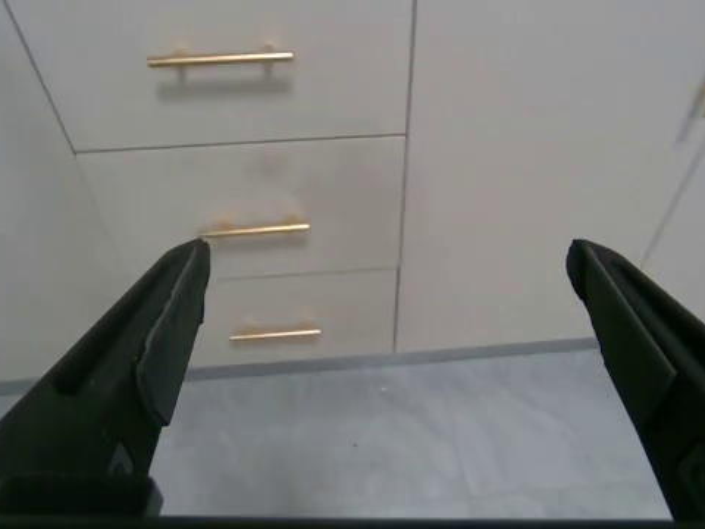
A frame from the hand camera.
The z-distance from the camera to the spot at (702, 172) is 692 millimetres.
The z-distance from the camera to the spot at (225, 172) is 623 millimetres.
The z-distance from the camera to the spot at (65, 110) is 541 millimetres.
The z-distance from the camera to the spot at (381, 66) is 551 millimetres.
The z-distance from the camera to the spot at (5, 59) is 496 millimetres.
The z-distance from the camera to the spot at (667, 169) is 696 millimetres.
